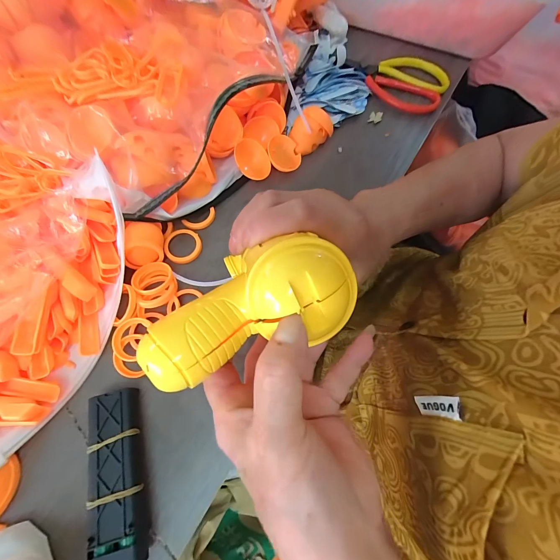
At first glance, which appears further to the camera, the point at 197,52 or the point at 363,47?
the point at 363,47

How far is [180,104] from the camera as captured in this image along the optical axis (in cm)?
25.0

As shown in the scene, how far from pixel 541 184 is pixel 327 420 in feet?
0.80

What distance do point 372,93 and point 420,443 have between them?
371mm

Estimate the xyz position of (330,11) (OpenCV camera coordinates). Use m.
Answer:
(0.063, -0.340, 0.353)

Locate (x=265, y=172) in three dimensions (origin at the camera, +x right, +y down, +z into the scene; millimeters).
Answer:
(-15, -113, 293)

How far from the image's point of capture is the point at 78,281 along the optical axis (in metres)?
0.22

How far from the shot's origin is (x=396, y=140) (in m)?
0.32

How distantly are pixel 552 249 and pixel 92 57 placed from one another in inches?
15.52

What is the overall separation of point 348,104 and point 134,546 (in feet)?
1.44

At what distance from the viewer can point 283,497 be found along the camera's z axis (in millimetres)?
103

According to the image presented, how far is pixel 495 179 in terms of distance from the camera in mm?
256

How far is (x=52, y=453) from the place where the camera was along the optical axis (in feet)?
0.68

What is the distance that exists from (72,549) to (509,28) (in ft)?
2.12

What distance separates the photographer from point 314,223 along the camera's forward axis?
14.9 cm

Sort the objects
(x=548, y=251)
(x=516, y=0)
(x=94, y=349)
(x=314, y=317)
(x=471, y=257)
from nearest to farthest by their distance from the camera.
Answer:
(x=314, y=317) → (x=548, y=251) → (x=471, y=257) → (x=94, y=349) → (x=516, y=0)

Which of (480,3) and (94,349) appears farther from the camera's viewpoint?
(480,3)

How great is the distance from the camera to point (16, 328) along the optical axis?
0.21m

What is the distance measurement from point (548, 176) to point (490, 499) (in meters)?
0.23

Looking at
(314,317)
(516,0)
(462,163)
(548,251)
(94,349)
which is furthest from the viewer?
(516,0)

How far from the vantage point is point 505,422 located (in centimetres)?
12.6

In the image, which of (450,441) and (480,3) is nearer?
(450,441)

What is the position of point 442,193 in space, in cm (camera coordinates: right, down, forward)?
(14.2, -7.6, 24.4)
